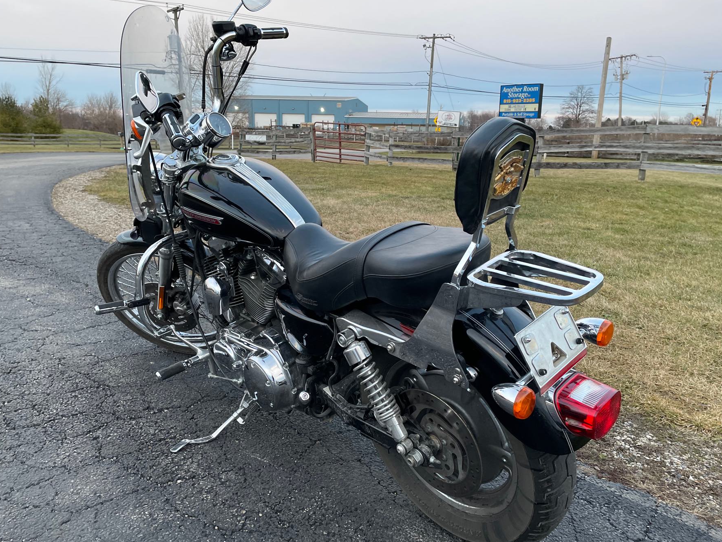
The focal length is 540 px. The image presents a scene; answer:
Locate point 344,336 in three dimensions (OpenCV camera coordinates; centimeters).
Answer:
(-7, 26, 211)

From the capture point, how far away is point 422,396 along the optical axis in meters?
1.99

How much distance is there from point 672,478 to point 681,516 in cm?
25

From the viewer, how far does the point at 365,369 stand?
203 cm

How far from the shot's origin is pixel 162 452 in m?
2.64

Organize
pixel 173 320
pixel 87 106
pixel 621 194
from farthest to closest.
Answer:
1. pixel 87 106
2. pixel 621 194
3. pixel 173 320

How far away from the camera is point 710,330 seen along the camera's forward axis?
394 centimetres

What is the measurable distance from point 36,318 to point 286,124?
74.1m

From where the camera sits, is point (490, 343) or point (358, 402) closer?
point (490, 343)

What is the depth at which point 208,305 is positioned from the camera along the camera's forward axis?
2670 millimetres

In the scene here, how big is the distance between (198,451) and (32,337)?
1982 mm

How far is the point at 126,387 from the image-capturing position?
323 cm

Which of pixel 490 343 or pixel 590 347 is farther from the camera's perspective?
pixel 590 347

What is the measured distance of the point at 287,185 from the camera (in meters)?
2.63

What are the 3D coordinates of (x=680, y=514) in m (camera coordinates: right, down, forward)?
(1.33, 1.01, 2.23)

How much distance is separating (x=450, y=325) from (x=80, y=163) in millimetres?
21251

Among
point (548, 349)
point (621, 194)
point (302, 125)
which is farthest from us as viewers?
point (302, 125)

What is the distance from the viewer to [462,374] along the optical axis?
1737mm

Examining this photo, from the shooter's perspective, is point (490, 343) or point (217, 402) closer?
point (490, 343)

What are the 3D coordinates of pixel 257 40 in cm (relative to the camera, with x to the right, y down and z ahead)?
(-54, -121, 283)

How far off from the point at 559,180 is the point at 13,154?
76.1 feet

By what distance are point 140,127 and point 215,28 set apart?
64 cm

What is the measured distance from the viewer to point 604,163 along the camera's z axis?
48.2ft
